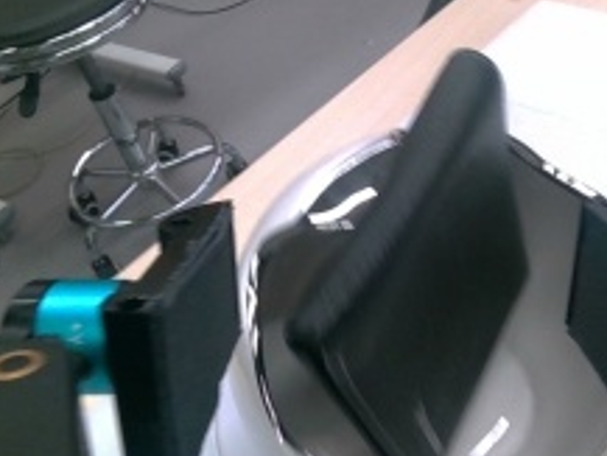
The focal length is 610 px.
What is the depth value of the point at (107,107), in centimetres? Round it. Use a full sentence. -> From where the picture was taken, the point at (107,107) is about 110 cm away.
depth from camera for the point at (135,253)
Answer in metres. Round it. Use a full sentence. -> The point at (135,253) lies at roughly 1.24 m from the camera.
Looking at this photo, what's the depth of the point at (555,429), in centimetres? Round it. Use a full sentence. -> The point at (555,429) appears at a camera distance of 22 cm.
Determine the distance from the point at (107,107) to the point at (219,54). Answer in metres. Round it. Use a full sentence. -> The real-world distance between the point at (107,107) and the point at (219,54) is approximately 0.71 m.
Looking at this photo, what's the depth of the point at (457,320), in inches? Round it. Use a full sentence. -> From the lens, the point at (457,320) is about 7 in away.
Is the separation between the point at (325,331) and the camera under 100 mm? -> No
